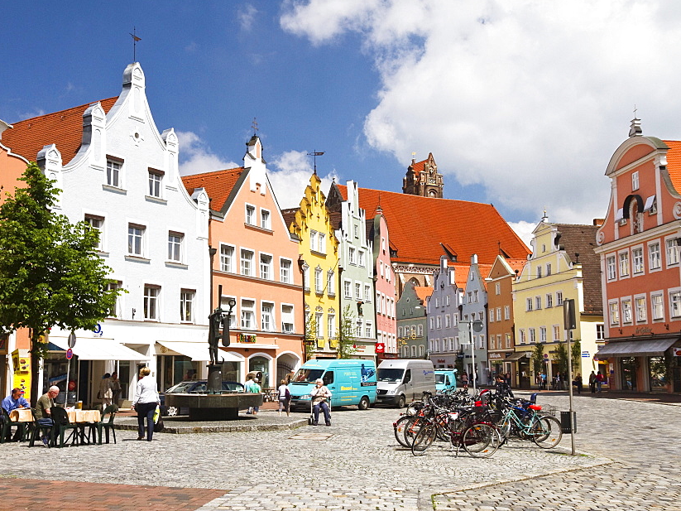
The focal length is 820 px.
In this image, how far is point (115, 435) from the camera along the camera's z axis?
19.4m

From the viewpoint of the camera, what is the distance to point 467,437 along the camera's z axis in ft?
53.0

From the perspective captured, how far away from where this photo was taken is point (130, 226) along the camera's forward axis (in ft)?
118

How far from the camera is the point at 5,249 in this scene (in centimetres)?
1287

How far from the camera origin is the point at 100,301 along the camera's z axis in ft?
74.8

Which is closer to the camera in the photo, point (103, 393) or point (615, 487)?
point (615, 487)

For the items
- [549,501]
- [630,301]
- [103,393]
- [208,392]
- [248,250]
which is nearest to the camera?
[549,501]

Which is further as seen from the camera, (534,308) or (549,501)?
(534,308)

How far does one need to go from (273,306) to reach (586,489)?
35450mm

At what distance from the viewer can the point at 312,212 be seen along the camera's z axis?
52674 mm

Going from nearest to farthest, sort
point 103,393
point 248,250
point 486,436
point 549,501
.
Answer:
1. point 549,501
2. point 486,436
3. point 103,393
4. point 248,250

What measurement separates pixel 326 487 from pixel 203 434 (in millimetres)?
9982

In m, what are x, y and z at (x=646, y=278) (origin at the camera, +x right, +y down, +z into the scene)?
(18.82, 1.43, 51.04)

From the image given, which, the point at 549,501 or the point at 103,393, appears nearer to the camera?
the point at 549,501

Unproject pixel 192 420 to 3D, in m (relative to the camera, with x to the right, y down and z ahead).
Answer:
(-4.15, 4.61, 22.87)

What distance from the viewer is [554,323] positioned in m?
63.0

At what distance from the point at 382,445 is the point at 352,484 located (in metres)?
6.85

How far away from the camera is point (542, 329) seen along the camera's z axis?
213 ft

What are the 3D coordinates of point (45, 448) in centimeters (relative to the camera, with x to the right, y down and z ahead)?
(-604, 395, 1664)

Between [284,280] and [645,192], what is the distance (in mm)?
23146

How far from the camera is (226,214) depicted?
42520mm

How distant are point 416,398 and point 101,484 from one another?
94.3ft

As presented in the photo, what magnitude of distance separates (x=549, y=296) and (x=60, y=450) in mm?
52766
